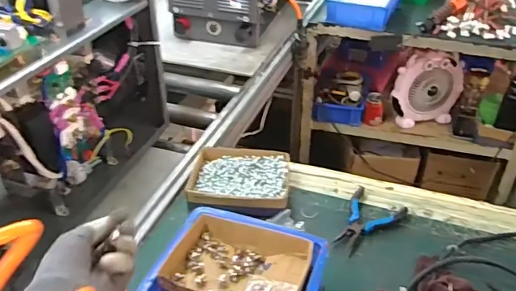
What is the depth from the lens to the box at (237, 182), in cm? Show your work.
Opposite edges: (186, 182), (288, 190)
True size across the view ≈ 18.8 cm
Size in pixels = sqrt((288 - 186)^2 + (190 - 182)^2) = 102 px
Focal length ≈ 470 px
Distance from the camera = focal length * true size / size in pixels = 470 * 18.8 / 102 = 86.6 cm
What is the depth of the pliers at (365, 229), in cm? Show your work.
Opposite edges: (362, 186), (335, 243)
True size across the view ≈ 10.5 cm
Size in pixels = sqrt((362 - 335)^2 + (243 - 186)^2) = 63 px
Distance from the camera = focal length * true size / size in pixels = 470 * 10.5 / 63 = 78.3 cm
